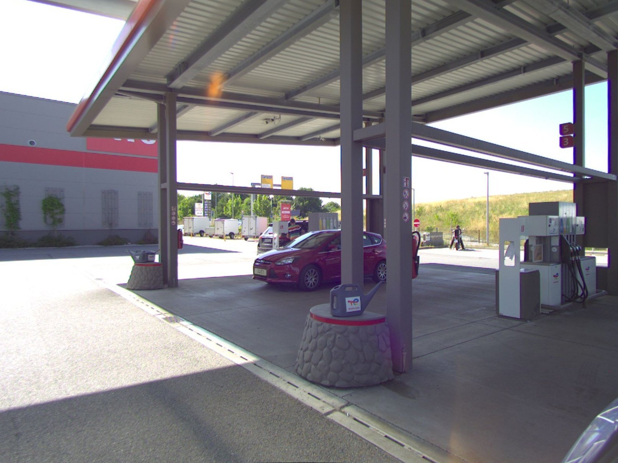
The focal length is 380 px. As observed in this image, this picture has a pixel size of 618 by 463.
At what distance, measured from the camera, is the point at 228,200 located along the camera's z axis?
50.8m

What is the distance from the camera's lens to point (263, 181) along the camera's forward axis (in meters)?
62.4

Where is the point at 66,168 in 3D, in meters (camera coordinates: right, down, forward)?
(-15.94, -4.01, 24.87)

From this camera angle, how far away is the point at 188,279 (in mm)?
10930

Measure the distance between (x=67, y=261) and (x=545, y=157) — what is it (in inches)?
671

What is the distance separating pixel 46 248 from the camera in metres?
23.6

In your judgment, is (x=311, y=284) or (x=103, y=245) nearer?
(x=311, y=284)

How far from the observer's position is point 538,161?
6.31m

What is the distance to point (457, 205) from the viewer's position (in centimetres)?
5995

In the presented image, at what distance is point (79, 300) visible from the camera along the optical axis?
7699mm

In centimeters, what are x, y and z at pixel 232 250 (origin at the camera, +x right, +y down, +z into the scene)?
(-477, 116, 2381)

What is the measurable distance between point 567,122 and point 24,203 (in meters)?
27.8

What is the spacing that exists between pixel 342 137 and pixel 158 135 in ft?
23.0

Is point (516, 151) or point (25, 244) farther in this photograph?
point (25, 244)

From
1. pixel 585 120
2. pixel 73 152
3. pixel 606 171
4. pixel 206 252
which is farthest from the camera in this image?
pixel 73 152

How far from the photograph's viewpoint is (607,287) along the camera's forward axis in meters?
9.56

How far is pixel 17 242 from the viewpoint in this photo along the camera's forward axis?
74.7 feet

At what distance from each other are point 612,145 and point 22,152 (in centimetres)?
2882

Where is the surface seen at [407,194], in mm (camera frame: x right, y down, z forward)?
(1014, -369, 3963)

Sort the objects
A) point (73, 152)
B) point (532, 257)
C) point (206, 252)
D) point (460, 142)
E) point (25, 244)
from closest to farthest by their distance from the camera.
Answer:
point (460, 142) → point (532, 257) → point (206, 252) → point (25, 244) → point (73, 152)

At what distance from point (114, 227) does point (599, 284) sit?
27.0m

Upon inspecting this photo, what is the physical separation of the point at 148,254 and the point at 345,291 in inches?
193

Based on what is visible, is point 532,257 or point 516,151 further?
point 532,257
